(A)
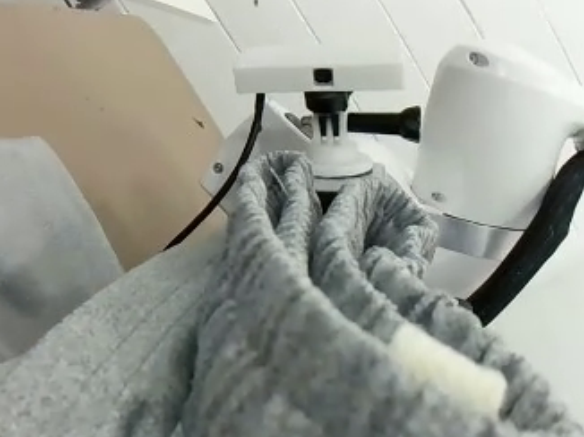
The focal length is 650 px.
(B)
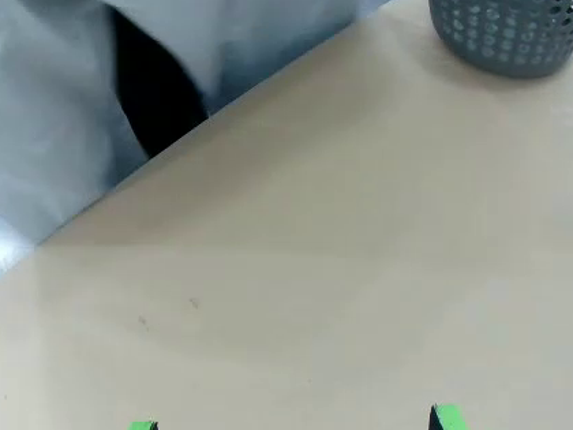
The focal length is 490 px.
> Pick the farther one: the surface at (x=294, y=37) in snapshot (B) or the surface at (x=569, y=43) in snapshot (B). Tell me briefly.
the surface at (x=294, y=37) in snapshot (B)
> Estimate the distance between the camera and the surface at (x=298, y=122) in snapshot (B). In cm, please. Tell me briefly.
Around 55.7 cm.
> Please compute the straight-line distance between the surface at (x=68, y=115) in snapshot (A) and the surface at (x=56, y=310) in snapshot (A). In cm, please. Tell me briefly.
Approximately 15.6 cm.
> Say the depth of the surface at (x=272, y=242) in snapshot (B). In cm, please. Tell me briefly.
Roughly 49.4 cm from the viewpoint.
